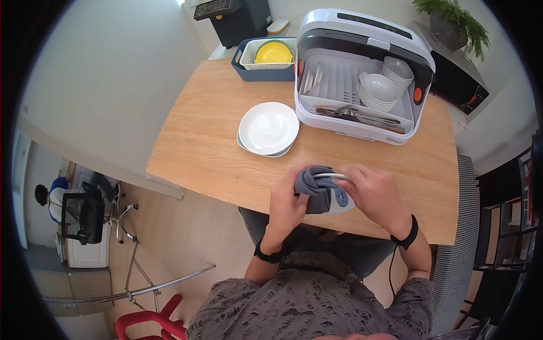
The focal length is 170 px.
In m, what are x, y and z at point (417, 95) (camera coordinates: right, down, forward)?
(0.414, -0.230, 0.352)

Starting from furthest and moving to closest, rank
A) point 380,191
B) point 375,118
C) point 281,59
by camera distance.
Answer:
point 281,59 > point 375,118 > point 380,191

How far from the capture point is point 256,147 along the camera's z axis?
489 mm

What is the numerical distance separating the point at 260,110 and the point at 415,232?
0.51 m

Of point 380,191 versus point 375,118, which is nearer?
point 380,191

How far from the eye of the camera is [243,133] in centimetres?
50.2

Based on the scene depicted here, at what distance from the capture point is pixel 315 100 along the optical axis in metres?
0.45

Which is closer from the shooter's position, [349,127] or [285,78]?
[349,127]

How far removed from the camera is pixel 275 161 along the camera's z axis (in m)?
0.49

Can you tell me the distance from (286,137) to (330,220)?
0.26 metres

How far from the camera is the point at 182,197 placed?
4.469 ft

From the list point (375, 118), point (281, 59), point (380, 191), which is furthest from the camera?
point (281, 59)

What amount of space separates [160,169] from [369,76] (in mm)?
780

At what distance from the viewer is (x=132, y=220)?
1441 mm

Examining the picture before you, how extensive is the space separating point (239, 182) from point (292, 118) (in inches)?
9.47

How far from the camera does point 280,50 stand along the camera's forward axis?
507 mm

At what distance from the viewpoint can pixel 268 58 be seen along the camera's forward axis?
1.751 feet

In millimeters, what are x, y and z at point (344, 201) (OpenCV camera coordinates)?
(100, 43, 246)

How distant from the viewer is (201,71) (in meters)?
0.65

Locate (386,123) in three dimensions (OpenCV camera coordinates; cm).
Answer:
(31.1, -14.2, 41.2)

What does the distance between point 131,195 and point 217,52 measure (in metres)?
1.92

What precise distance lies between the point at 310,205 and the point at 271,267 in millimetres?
171
